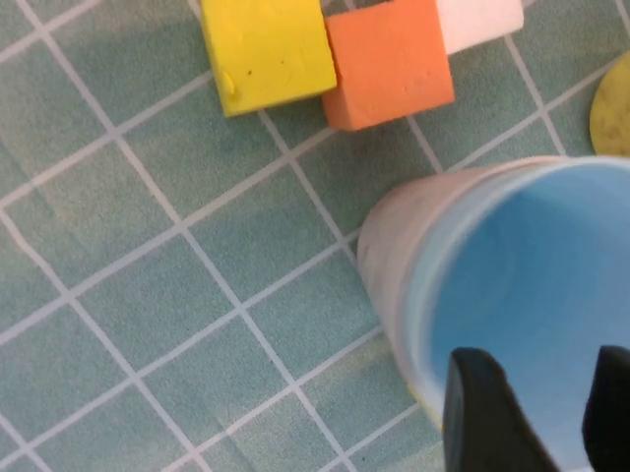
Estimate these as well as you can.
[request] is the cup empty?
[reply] Yes, nothing is visible inside the cup.
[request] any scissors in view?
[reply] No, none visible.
[request] Straight-line distance, the orange block at (389, 58) to the blue cup at (531, 265)? Answer in cm. Tell me briefly.
[reply] 8.6 cm or so.
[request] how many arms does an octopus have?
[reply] An octopus has eight arms.
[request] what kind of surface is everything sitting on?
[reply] It's a green surface with a grid of pale lines, like tiles.
